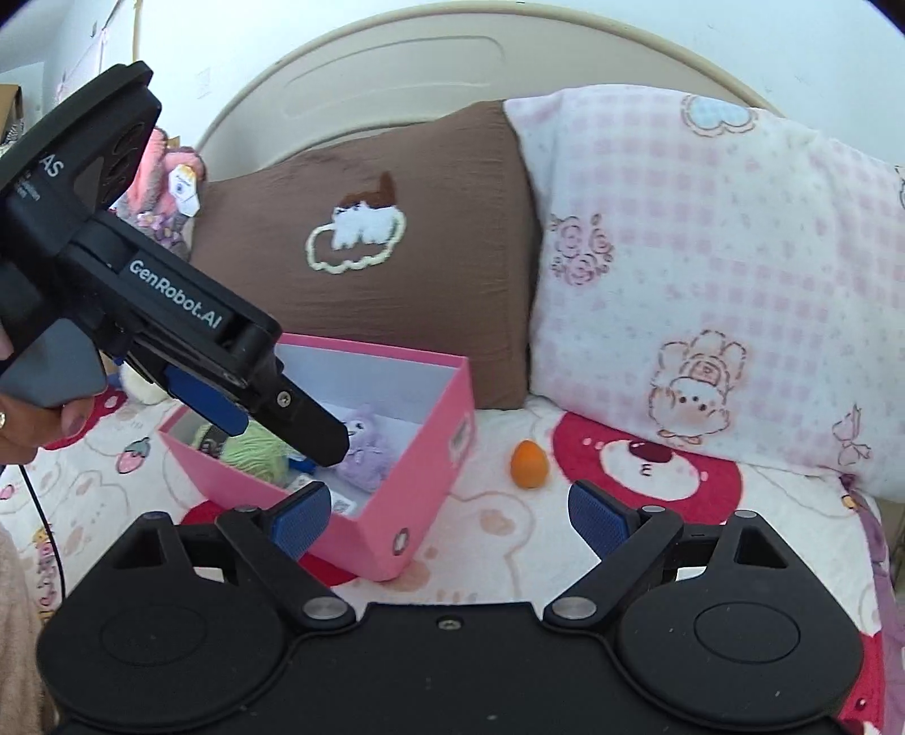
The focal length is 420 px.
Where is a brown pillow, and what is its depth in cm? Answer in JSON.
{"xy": [367, 266], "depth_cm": 47.4}
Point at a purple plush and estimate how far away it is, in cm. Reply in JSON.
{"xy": [367, 446], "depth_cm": 44.0}
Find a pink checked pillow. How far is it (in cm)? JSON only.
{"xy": [707, 282], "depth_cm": 34.3}
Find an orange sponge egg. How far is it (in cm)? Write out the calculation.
Position in the image: (529, 463)
Edge pixels: (528, 440), (528, 489)
Size in pixels = 489 - 440 = 49 px
Physical size ≈ 5.0 cm
Depth = focal length × physical size / size in pixels = 420 × 5.0 / 49 = 42.9 cm
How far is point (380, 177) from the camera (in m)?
0.46
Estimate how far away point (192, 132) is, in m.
0.70
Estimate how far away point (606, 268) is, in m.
0.39
